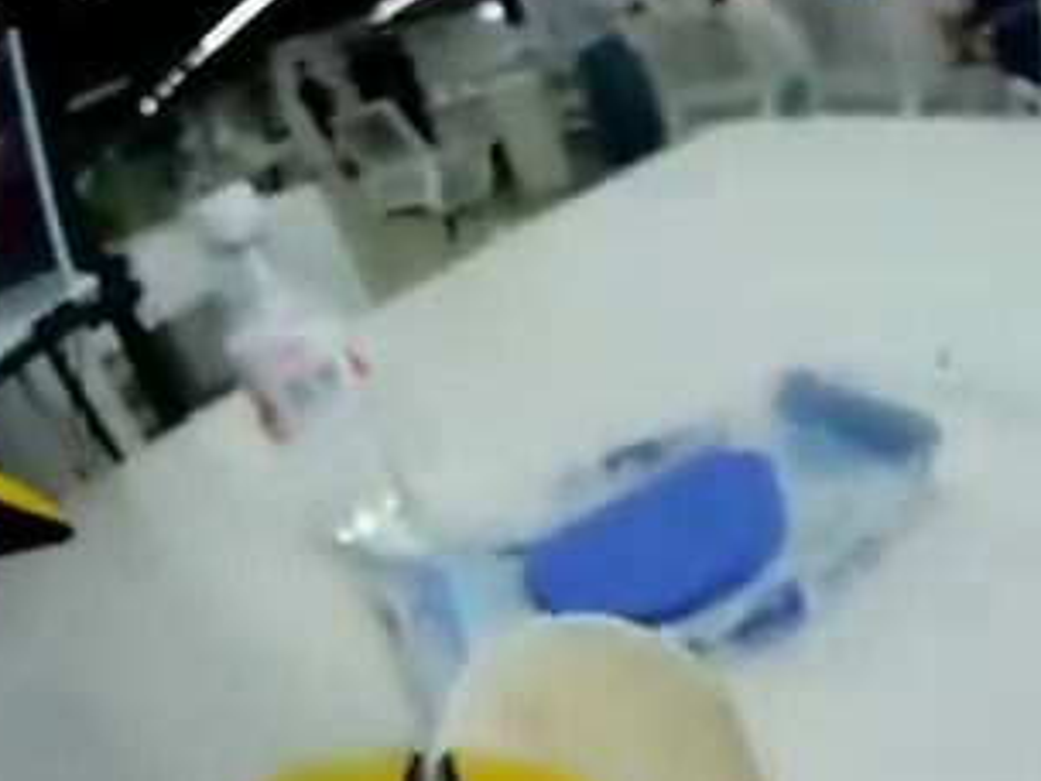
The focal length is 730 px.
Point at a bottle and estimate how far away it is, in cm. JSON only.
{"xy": [292, 351], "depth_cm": 31.0}
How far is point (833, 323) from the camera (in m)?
0.360
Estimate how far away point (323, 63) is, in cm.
482.3
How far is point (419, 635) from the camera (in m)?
0.252
